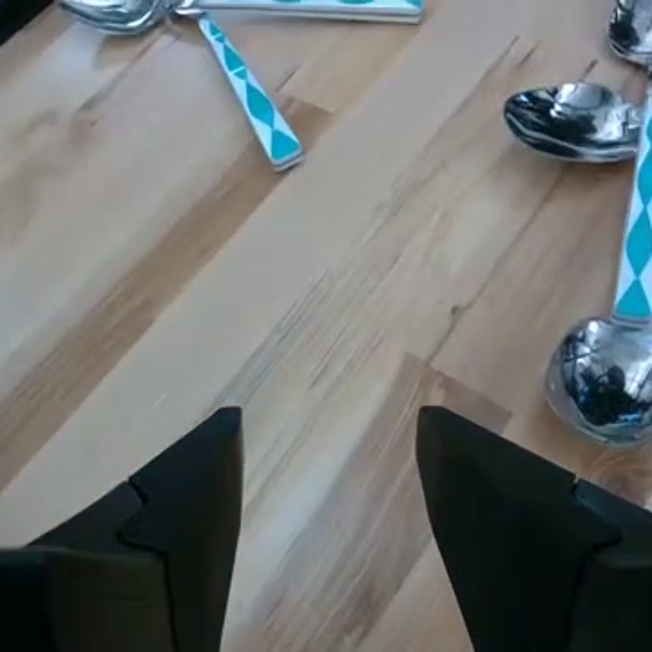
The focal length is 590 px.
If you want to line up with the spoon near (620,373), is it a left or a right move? Right, as far as I can tell.
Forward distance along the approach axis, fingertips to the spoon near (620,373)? Close to 6 centimetres.
